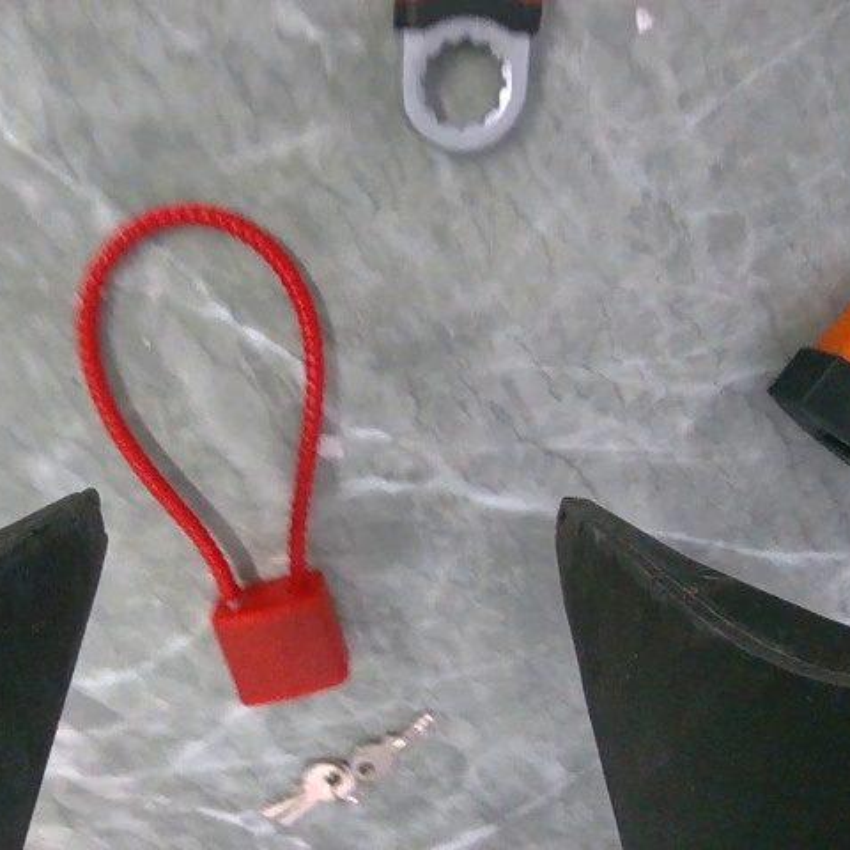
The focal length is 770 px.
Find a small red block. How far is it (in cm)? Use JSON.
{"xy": [282, 638], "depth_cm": 21.6}
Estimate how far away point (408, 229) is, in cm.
19.9
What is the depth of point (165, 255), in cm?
19.7
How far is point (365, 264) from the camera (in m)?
0.20
